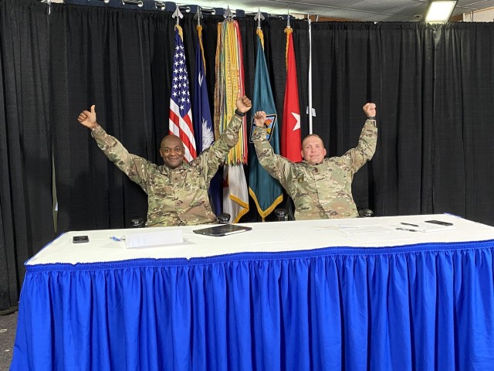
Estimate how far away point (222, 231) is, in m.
2.275
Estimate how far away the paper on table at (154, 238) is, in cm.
201.8
